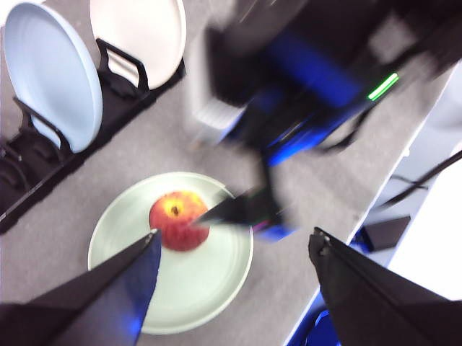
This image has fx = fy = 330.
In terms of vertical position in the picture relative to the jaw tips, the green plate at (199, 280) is further down.
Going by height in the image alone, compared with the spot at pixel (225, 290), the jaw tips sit higher.
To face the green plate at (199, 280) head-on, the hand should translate 1.8 in left and 7.5 in down.
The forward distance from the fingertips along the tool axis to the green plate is 8.4 in.
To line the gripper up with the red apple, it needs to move 2.9 in left.
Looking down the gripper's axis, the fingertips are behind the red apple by 8.7 in.
